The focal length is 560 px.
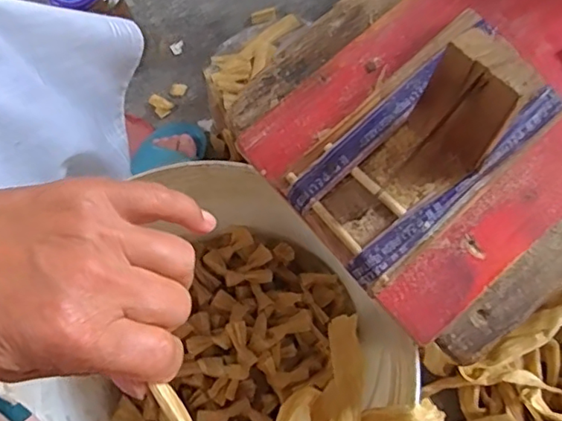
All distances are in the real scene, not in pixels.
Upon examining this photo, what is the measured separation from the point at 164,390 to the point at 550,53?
0.998ft

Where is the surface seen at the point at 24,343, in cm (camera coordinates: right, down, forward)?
(-9.7, 5.0, 21.4)

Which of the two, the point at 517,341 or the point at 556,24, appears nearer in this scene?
the point at 556,24

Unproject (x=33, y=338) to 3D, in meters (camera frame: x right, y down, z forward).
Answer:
(-0.093, 0.048, 0.212)

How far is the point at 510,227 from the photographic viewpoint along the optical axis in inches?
13.07

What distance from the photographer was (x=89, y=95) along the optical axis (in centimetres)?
56.3

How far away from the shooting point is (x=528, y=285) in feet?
1.096

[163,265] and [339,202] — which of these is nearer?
[163,265]

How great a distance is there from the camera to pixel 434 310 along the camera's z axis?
323 millimetres

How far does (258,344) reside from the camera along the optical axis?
1.885 feet

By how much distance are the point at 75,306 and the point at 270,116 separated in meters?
0.182

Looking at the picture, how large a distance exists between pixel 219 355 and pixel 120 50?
322 mm

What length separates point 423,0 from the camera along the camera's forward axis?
0.365m

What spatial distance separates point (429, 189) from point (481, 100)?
0.209 ft

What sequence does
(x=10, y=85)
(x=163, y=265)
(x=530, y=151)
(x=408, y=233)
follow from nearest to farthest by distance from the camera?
(x=163, y=265), (x=408, y=233), (x=530, y=151), (x=10, y=85)

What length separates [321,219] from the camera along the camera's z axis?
0.317 m

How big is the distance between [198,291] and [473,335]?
340mm

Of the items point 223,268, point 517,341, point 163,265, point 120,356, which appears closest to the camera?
point 120,356

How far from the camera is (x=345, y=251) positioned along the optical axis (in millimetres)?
318

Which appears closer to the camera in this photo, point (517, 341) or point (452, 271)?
point (452, 271)

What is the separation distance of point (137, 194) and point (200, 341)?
1.149 ft

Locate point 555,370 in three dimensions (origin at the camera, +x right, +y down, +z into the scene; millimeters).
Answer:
(344, 201, 695)

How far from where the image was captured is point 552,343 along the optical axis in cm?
70.8
